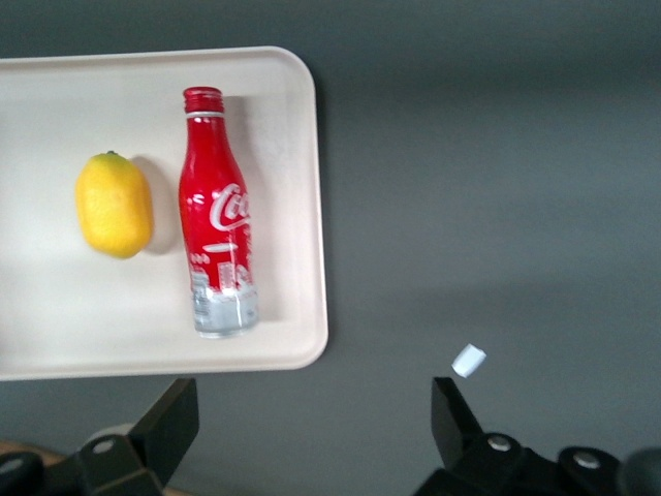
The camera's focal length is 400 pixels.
In the actual world, the point at (581,111) is how far from the point at (576,382)?

Between the point at (581,111) and the point at (576,382), the distance is 247 mm.

What's the z-distance of the point at (480,424) from the camera?

From where the picture was taken, the point at (480,424) is about 381 mm away.

The lemon closer than 520 mm to the lens?

Yes.

Now determine: the bottle or the point at (161,245), which is farther from the camera?

Of the bottle and the point at (161,245), the one farther from the camera is the point at (161,245).

